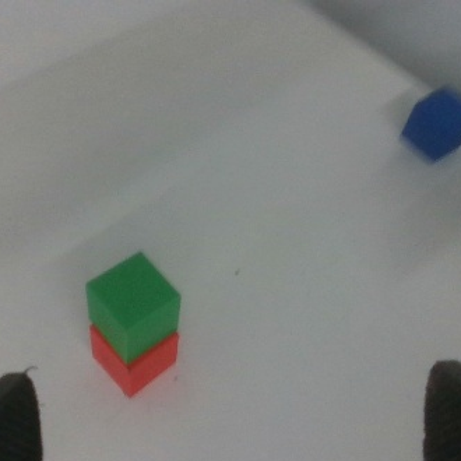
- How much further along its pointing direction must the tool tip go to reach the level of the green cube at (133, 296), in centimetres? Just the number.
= 29.6
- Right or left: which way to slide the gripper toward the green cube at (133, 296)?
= left
